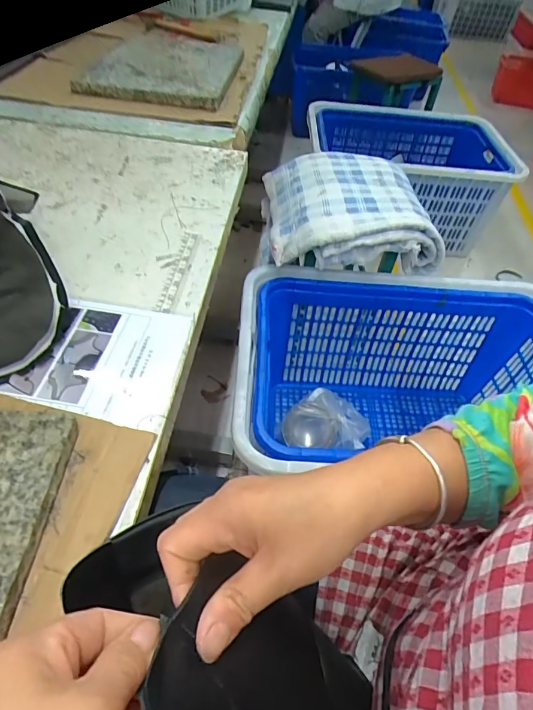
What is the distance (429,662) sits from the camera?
0.221 metres

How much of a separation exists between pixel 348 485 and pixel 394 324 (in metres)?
1.015

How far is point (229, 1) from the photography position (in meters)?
1.329

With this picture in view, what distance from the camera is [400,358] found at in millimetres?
1300

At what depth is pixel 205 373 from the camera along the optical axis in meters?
1.363

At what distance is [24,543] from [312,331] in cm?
100.3

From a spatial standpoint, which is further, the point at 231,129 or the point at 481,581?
the point at 231,129

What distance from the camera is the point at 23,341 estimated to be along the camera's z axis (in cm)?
42.3

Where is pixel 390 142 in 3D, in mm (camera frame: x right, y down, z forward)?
(586, -1009, 2046)

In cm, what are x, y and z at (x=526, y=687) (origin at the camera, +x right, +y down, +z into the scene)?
(8.4, 10.7, 13.9)

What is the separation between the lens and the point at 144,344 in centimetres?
45.6

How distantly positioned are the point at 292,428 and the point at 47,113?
878mm

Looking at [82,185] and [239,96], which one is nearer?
[82,185]

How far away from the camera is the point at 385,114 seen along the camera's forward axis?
77.52 inches

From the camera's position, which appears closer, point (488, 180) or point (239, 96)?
point (239, 96)

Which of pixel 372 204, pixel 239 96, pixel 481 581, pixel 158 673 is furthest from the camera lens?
pixel 372 204

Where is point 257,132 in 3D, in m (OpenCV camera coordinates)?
(-0.050, -1.283, 2.484)

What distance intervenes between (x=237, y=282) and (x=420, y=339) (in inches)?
33.67

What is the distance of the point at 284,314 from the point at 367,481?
951 millimetres

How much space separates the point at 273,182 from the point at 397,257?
42.7 centimetres

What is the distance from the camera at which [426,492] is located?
0.266 m

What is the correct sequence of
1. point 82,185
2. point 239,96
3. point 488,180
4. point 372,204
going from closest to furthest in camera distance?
point 82,185 < point 239,96 < point 372,204 < point 488,180

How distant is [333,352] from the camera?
50.74 inches
